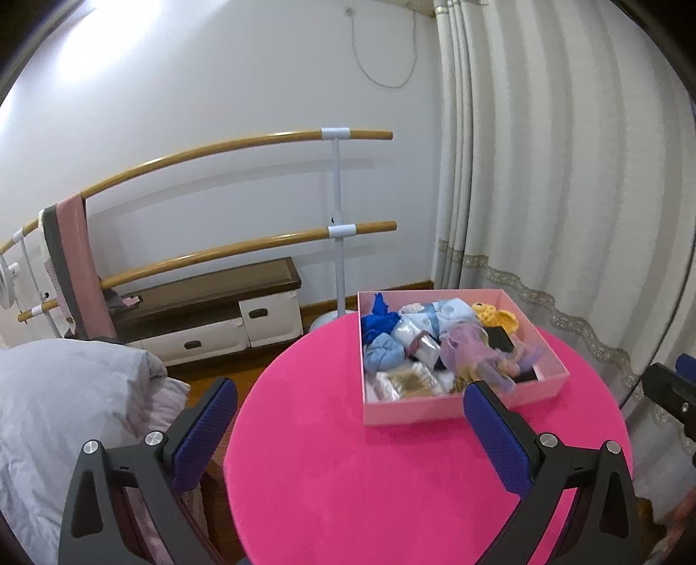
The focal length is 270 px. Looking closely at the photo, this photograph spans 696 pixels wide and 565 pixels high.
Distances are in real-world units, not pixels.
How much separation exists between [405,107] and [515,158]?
0.80 m

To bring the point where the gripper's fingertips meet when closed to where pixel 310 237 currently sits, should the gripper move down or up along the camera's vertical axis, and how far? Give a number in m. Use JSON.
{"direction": "up", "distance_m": 0.347}

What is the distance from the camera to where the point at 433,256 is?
2039mm

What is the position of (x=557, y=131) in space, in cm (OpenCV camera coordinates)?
(86.8, -72.2, 73.4)

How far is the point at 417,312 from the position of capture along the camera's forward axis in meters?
0.43

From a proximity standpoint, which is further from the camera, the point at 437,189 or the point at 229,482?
the point at 437,189

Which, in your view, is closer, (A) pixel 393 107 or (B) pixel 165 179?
(B) pixel 165 179

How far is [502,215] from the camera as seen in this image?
120.0 centimetres

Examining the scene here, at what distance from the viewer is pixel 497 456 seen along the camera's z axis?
3.05 inches

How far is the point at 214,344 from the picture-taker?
1347mm

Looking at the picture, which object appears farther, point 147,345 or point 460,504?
point 147,345

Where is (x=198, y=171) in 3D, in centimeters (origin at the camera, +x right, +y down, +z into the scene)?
(-82.9, -71.8, 120.6)

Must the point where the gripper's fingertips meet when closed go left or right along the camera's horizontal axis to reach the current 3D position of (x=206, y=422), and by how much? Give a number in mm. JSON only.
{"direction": "left", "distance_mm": 50}

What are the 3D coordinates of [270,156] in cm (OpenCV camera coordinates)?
(-44.0, -80.6, 131.5)

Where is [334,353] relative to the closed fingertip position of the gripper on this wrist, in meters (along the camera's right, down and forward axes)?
(-0.026, 0.043, 0.295)

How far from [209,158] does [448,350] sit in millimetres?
1496

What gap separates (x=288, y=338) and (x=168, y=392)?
35.88 inches

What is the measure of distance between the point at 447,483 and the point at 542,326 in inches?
49.85

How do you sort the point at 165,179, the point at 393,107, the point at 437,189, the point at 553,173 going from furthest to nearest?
the point at 437,189 > the point at 393,107 > the point at 165,179 > the point at 553,173

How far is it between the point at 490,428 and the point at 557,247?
129.9 cm

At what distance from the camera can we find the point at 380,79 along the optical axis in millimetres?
1252

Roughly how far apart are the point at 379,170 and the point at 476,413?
1.72 metres

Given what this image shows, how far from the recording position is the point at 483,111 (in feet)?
3.48

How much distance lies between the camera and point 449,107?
1232 millimetres

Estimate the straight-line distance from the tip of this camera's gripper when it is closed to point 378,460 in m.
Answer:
0.19

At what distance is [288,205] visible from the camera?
149.2 cm

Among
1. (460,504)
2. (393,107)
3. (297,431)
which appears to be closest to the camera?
(460,504)
